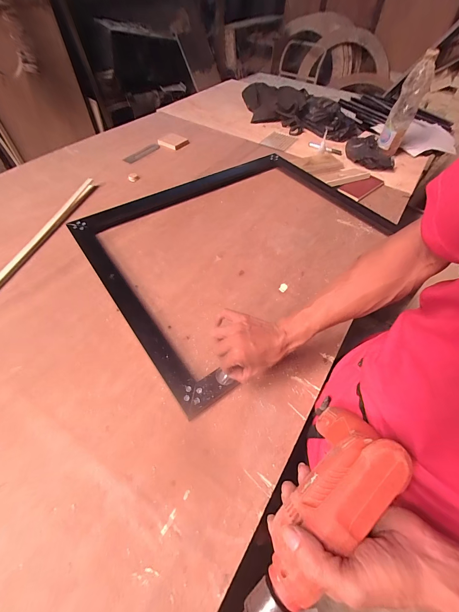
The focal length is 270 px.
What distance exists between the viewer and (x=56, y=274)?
0.67 metres

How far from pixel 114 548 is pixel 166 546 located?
0.07m

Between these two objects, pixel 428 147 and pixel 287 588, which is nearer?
pixel 287 588

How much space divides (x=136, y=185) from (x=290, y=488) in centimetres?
96.8

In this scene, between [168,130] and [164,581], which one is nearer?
[164,581]

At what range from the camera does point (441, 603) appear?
0.20m

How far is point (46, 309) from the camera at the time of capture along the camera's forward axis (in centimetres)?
61.7

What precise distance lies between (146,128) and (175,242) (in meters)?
0.70

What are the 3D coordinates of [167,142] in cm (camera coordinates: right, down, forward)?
(-25.3, -67.3, 111.6)

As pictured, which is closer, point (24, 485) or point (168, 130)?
point (24, 485)

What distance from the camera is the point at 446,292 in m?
0.27

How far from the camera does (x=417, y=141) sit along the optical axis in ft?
3.76

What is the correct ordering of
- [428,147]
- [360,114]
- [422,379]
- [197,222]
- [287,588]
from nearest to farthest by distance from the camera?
[287,588] → [422,379] → [197,222] → [428,147] → [360,114]

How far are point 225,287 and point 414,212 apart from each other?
1072mm

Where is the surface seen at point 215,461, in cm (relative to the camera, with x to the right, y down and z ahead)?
(-2.3, 26.3, 45.9)

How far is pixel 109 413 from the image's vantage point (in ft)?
1.61

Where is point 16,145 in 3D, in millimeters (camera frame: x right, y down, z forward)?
(-1215, -915, 1553)

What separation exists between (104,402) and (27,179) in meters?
0.78

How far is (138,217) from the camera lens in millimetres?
812

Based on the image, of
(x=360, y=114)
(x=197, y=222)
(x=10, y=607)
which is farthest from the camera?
(x=360, y=114)

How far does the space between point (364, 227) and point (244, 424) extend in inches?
27.17

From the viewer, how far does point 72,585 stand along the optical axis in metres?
0.36

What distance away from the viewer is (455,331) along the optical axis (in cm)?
25.1
